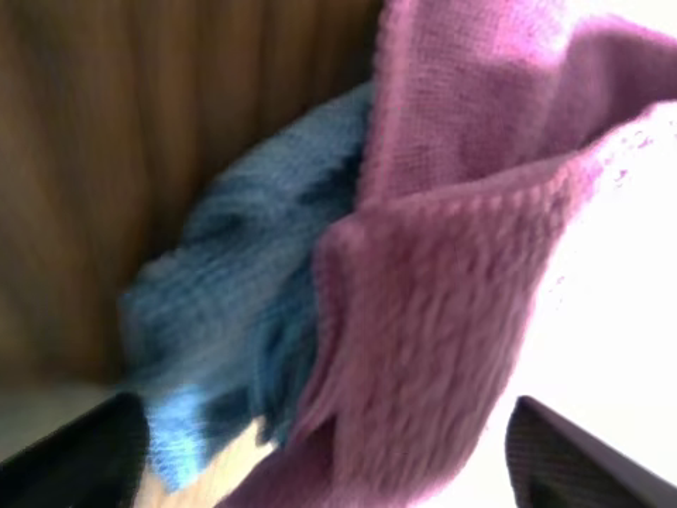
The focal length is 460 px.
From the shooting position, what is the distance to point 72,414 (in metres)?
0.091

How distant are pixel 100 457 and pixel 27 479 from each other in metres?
0.017

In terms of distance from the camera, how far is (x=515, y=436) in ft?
0.297

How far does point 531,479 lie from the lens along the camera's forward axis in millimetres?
83

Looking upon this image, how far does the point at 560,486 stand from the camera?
7.4 centimetres

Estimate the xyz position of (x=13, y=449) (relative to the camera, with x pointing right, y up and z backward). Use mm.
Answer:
(-61, -37, -83)

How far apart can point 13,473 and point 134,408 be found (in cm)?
2.8

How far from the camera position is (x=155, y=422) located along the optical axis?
9.7 cm

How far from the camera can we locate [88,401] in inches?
3.66

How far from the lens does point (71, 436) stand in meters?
0.069

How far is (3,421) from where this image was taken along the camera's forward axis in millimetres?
78

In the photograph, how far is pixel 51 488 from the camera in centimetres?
6.2

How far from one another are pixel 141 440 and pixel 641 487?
86 millimetres

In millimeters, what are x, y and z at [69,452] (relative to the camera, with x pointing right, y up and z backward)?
(-40, -30, -67)

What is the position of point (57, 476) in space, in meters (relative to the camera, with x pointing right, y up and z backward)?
(-0.040, -0.032, -0.063)
